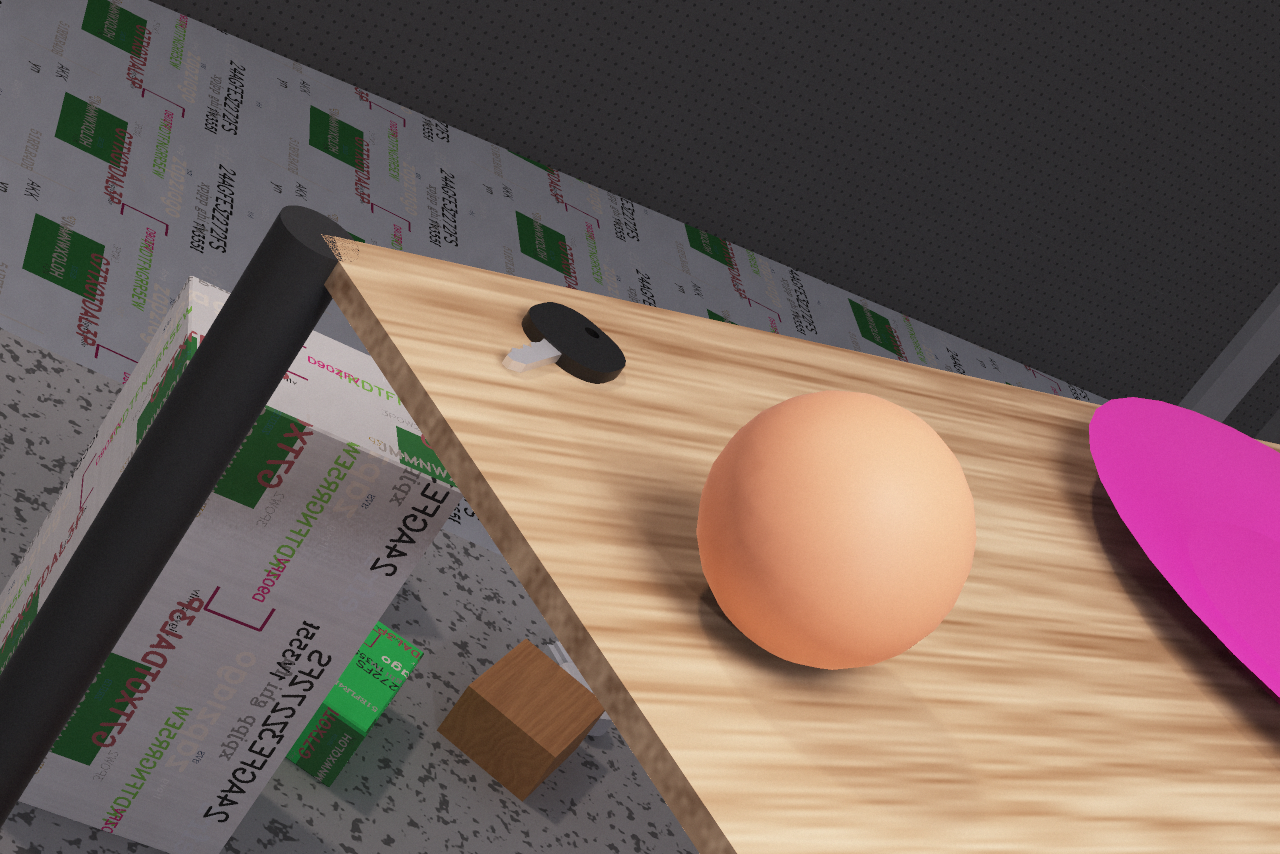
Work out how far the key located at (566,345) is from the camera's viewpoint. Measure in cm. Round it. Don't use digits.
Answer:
Fifty-five centimetres.
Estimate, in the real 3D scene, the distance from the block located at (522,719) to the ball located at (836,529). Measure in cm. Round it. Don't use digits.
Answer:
Fifty-one centimetres.
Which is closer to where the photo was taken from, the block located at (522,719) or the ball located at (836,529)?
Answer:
The ball.
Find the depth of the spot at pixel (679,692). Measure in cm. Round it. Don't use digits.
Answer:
Forty-six centimetres.
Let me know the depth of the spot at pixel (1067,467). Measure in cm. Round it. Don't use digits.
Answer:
Sixty-nine centimetres.
